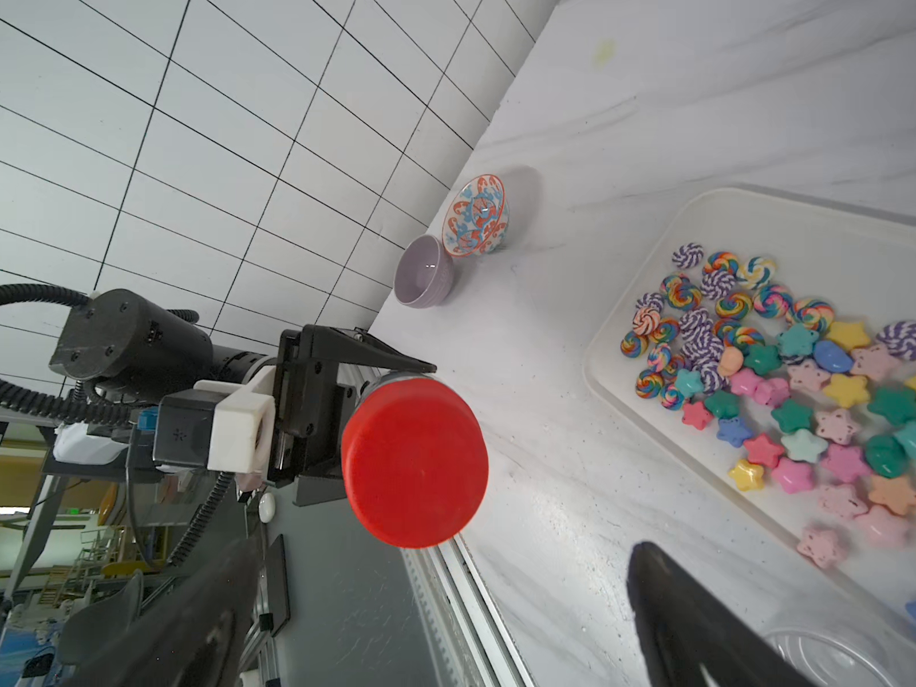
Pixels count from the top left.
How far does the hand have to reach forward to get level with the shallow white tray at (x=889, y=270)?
approx. 21 cm
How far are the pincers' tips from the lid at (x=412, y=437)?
approx. 7 cm
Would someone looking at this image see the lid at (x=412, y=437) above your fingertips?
yes
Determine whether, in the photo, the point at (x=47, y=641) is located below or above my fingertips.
below
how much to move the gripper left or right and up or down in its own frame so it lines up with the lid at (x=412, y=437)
left by 1 cm, down by 2 cm
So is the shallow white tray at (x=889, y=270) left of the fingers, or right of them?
right
